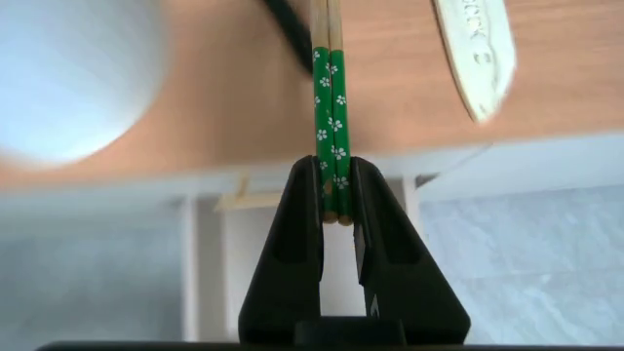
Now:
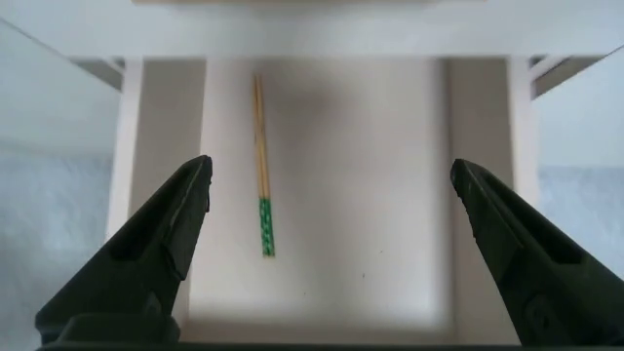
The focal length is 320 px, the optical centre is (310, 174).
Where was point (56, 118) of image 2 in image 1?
[127, 214]
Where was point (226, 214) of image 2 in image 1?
[247, 265]
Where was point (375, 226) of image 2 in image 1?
[347, 263]
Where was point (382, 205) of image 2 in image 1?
[350, 248]
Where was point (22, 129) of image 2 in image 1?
[98, 219]
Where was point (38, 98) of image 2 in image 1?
[124, 209]
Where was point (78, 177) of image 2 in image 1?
[113, 237]
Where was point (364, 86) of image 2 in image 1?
hidden
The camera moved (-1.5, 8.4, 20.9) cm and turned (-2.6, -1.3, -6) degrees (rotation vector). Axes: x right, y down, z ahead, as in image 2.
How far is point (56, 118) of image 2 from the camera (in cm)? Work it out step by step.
Same point in image 1: (127, 214)
Lens distortion: small
With the camera's turn undone = (127, 214) rotated by (2.6, 1.3, 6) degrees = (135, 180)
Disparity in x = 135 - 56 = 79 px
Pixels from centre = 135 - 310 = -175 px
Depth = (focal length * move right - pixels from centre * move ahead) / disparity = (320 * (-1.5) - (-175) * 20.9) / 79 = (-480 - (-3657.5)) / 79 = 3177.5 / 79 = 40.2 cm
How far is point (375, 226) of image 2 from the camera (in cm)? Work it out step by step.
Same point in image 1: (347, 263)
Lens distortion: small
With the camera's turn undone = (347, 263) rotated by (2.6, 1.3, 6) degrees = (345, 251)
Disparity in x = 345 - 375 = -30 px
Pixels from centre = 345 - 310 = 35 px
Depth = (focal length * move right - pixels from centre * move ahead) / disparity = (320 * (-1.5) - 35 * 20.9) / (-30) = (-480 - 731.5) / (-30) = -1211.5 / (-30) = 40.4 cm
